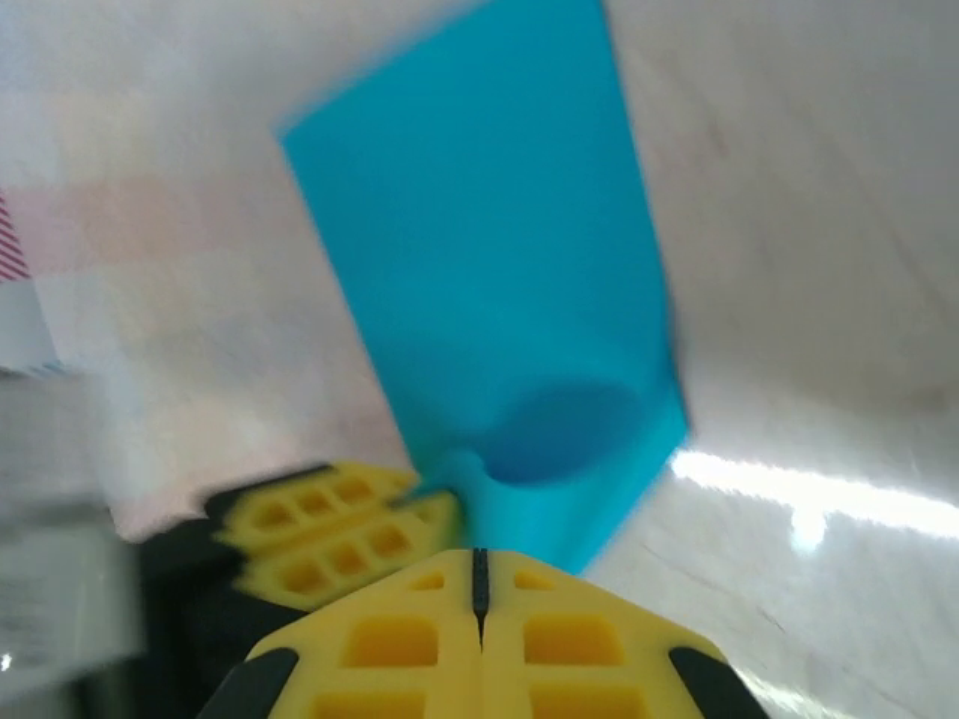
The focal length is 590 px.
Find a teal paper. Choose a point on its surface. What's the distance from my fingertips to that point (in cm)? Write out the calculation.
Where the fingertips would meet: at (481, 583), depth: about 9.3 cm
Teal paper: at (471, 183), depth: about 14.3 cm
Forward = object depth - fingertip depth = 14.3 - 9.3 = 5.0 cm
Right of the fingertips: about -0.2 cm
Down from the fingertips: about -7.8 cm
Distance = sqrt(forward^2 + right^2 + down^2) = sqrt(5.0^2 + (-0.2)^2 + (-7.8)^2) = 9.3 cm
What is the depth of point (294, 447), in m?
0.25
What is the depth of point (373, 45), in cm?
15.2
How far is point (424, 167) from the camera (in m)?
0.15
